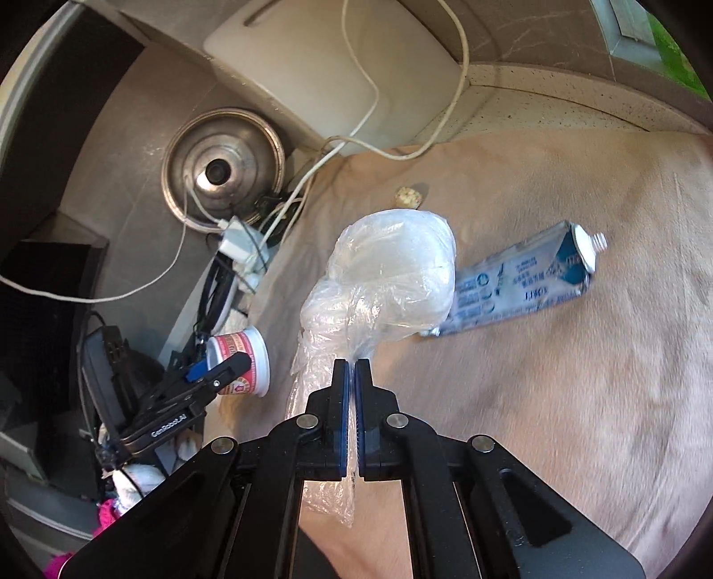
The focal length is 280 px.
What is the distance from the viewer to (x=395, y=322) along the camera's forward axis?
4.95 inches

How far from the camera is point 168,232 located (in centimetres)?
58.3

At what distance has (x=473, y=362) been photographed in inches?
7.38

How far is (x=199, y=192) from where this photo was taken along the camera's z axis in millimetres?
516

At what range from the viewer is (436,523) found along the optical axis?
4.0cm

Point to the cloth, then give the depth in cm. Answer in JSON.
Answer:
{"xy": [556, 379], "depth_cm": 13.5}

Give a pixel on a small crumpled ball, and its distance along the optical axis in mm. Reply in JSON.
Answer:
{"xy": [409, 196], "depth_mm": 283}

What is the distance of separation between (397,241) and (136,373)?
648 millimetres

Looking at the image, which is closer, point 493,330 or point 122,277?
point 493,330

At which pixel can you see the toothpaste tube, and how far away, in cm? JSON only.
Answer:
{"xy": [526, 280], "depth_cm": 18.0}

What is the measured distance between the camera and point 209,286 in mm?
651

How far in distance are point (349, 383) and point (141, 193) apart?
2.324ft

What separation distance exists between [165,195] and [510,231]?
683 mm

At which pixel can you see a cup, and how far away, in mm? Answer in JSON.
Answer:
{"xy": [258, 362], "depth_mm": 235}

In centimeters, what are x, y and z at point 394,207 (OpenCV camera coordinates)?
(5.1, -10.9, 32.0)

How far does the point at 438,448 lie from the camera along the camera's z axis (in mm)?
63

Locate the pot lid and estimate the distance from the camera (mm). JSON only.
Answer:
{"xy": [222, 171], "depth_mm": 508}

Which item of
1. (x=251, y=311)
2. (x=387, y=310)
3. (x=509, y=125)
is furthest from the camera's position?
(x=251, y=311)

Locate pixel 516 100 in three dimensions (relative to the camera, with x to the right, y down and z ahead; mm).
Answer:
(236, -284, 267)

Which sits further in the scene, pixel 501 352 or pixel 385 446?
pixel 501 352

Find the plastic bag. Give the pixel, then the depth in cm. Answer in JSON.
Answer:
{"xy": [392, 280], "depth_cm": 12.5}

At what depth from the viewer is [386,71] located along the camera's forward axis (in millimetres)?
306

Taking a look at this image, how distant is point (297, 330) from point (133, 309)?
2.213 ft
